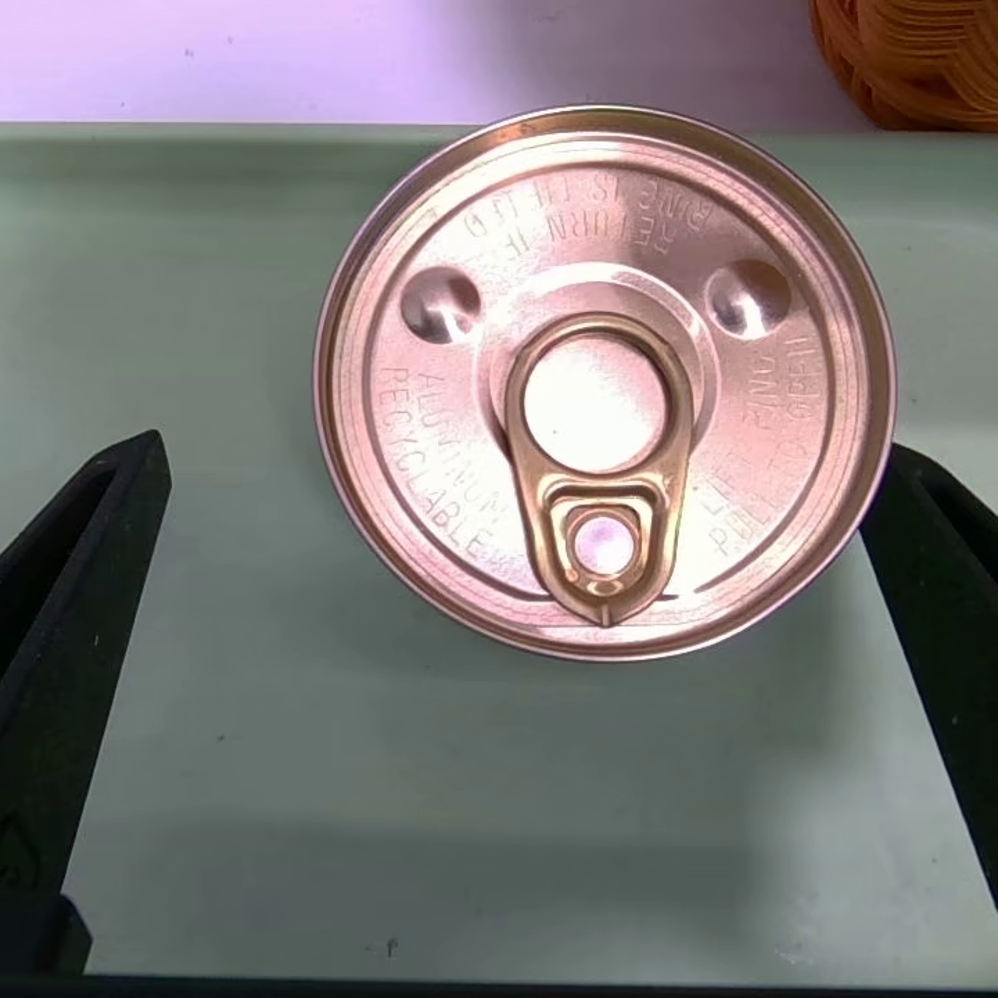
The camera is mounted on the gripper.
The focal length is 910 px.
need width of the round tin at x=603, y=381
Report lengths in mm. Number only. 68
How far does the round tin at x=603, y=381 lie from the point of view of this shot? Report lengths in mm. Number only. 105
